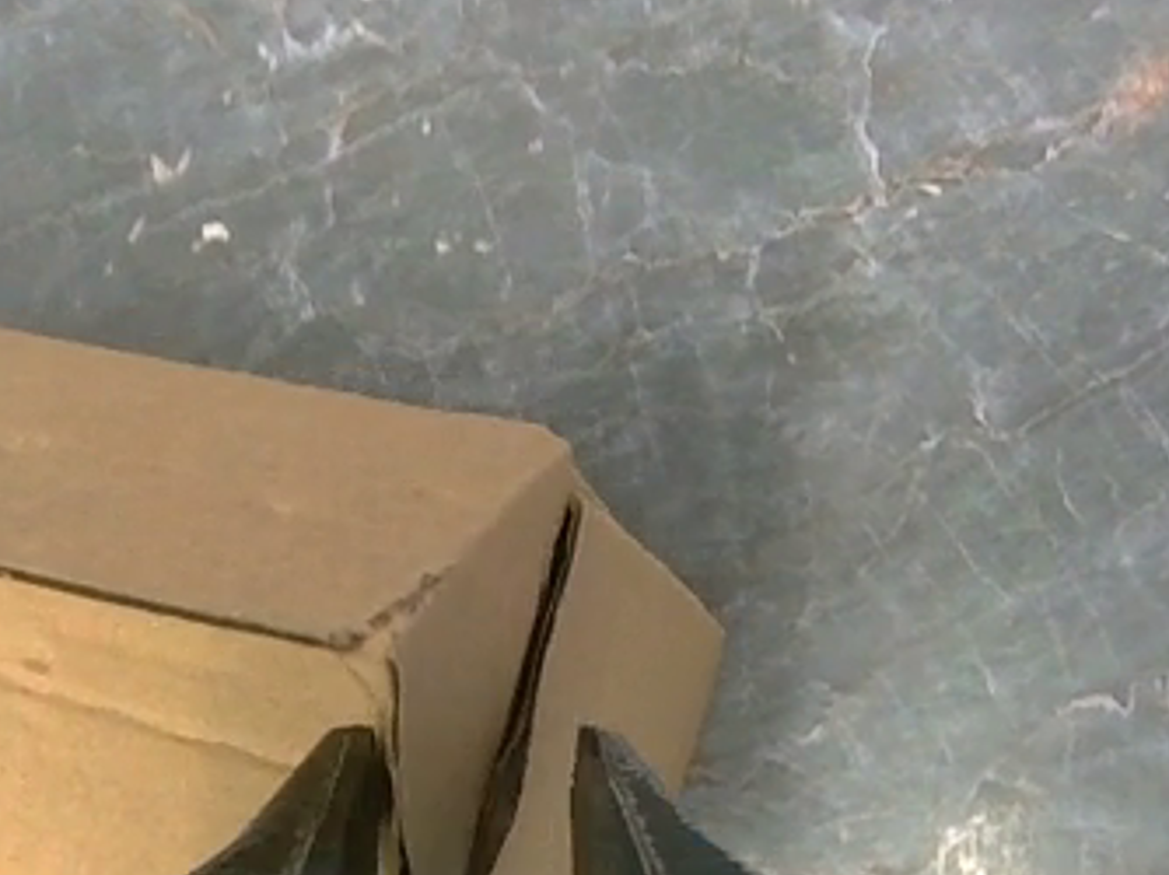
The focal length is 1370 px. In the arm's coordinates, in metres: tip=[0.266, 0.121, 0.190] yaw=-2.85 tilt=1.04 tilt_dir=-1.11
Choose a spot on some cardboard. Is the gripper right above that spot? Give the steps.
Cardboard: pixel (1, 603)
Going straight down, the gripper lands at: (488, 765)
Offset right in the picture ≈ -0.047 m
Offset up in the picture ≈ 0.017 m
Picture right, in the arm's axes = (cos(yaw), sin(yaw)) = (cos(-2.85), sin(-2.85)) = (-0.958, -0.287)
Picture up, in the arm's axes = (-sin(yaw), cos(yaw)) = (0.287, -0.958)
Move = offset right * picture right + offset up * picture up = -0.047 * (-0.958, -0.287) + 0.017 * (0.287, -0.958) = (0.050, -0.003) m
Goal = tip + move = (0.266, 0.121) + (0.050, -0.003) = (0.316, 0.118) m
Length of the move = sqrt(0.050^2 + (-0.003)^2) = 0.050 m
Lined up (within 0.02 m)? 0.050 >= 0.02, so no
